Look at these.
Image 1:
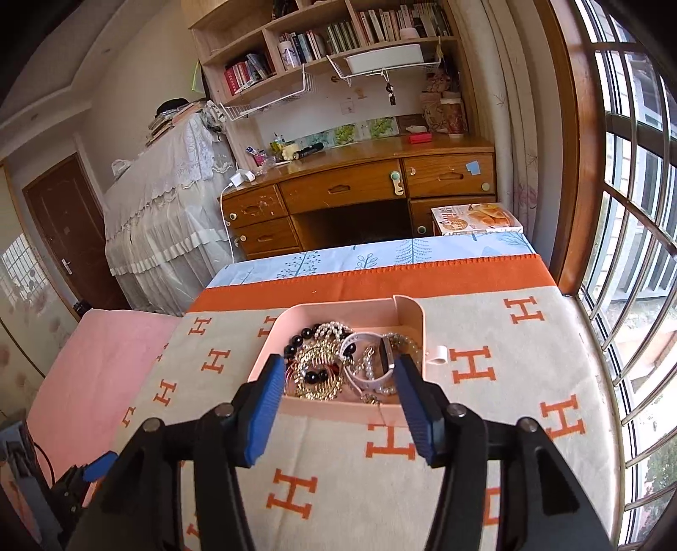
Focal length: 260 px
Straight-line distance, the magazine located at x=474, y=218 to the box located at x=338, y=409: 0.646 metres.
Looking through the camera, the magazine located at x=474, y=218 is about 0.635 metres away.
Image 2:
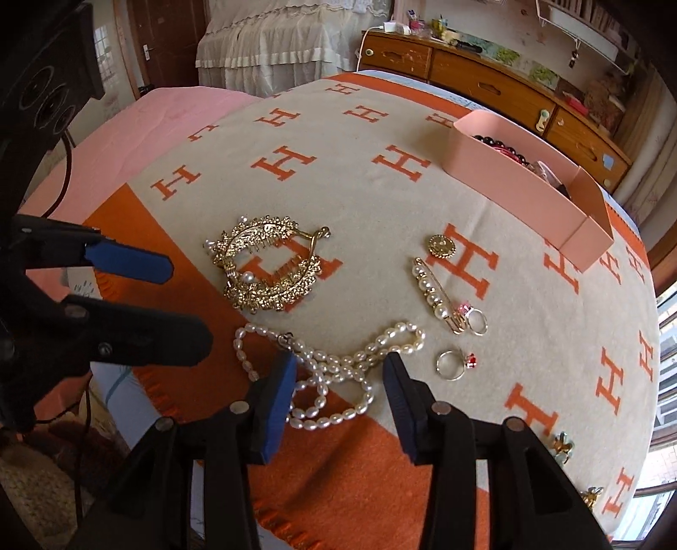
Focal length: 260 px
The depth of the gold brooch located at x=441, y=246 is 0.160 metres.
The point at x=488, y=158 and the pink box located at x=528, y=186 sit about 0.041 metres from each other.
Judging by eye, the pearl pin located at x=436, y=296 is 0.143 metres from the camera.
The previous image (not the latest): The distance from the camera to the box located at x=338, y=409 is 0.212 metres.
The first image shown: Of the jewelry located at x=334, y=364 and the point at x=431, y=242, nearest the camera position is the jewelry located at x=334, y=364.
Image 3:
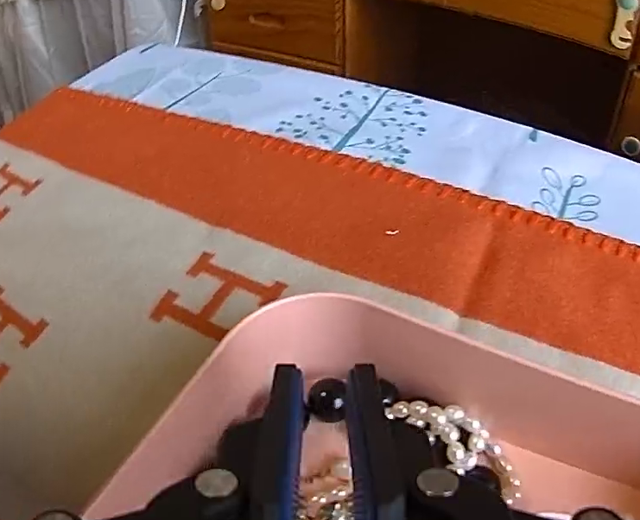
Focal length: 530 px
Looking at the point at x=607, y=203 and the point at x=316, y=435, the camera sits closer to the point at x=316, y=435.
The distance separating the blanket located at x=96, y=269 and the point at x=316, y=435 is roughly 0.132 metres.
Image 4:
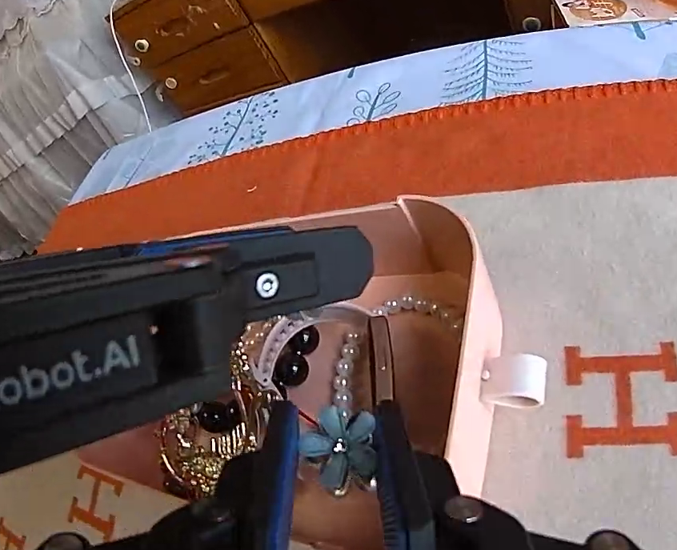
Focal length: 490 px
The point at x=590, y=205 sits 0.203 metres from the camera.
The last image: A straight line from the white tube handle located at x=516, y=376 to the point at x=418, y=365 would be 0.056 metres long.
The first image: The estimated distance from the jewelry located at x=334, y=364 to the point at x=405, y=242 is 0.279 metres.
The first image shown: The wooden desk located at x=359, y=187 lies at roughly 0.893 metres from the camera.
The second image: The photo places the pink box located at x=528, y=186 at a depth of 0.156 metres.
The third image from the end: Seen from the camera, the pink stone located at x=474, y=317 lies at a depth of 0.138 metres.
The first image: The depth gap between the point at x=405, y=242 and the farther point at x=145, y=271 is 0.930 metres.
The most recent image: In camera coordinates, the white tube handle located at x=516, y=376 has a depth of 0.146 metres.
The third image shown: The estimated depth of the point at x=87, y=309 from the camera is 0.214 metres.
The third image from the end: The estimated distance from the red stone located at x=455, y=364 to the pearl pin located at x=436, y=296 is 0.041 metres.
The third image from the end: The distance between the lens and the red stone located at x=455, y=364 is 0.125 metres.
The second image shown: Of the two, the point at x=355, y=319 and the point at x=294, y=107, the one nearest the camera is the point at x=355, y=319.
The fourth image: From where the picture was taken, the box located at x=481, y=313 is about 0.155 metres away.
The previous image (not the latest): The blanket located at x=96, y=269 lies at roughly 0.231 metres from the camera.
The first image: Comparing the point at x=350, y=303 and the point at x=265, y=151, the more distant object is the point at x=265, y=151.
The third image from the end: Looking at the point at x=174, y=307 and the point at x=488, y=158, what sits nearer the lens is the point at x=174, y=307.
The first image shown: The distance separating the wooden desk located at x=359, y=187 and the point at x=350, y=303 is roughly 0.717 metres.
